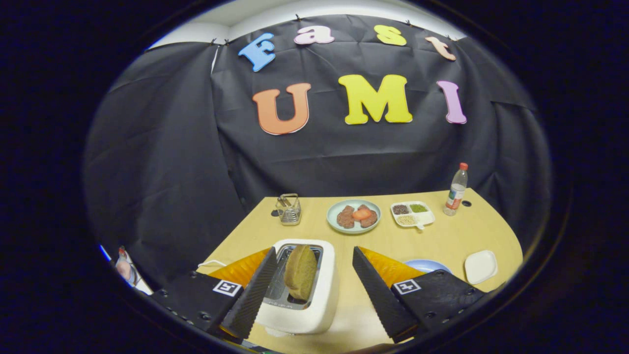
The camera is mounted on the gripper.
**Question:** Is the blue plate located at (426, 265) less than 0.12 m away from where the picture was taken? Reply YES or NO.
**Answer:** NO.

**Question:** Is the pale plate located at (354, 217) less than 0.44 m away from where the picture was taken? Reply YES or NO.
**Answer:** NO.

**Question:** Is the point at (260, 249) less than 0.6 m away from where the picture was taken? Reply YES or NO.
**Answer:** YES.

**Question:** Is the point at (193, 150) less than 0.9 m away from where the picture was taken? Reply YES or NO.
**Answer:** YES.

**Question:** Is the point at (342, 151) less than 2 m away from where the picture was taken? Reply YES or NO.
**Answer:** YES.

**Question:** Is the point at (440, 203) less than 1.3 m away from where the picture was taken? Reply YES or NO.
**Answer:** YES.

